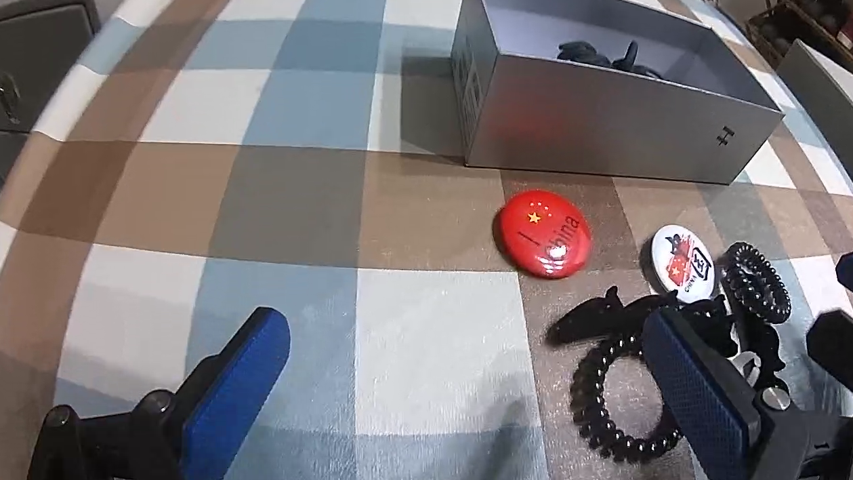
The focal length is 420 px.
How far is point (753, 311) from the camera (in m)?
0.16
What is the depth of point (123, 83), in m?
0.19
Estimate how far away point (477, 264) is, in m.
0.17
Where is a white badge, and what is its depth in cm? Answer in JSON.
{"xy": [681, 259], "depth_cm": 18.0}
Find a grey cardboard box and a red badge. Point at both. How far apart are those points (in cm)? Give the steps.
Grey cardboard box: at (534, 109), depth ≈ 17.4 cm
Red badge: at (545, 232), depth ≈ 17.5 cm
Gap across the image ≈ 5.2 cm
Depth gap = 17.5 − 17.4 = 0.1 cm
Total distance = √(gap across the image² + depth gap²) = √(5.2² + 0.1²) = 5.2 cm
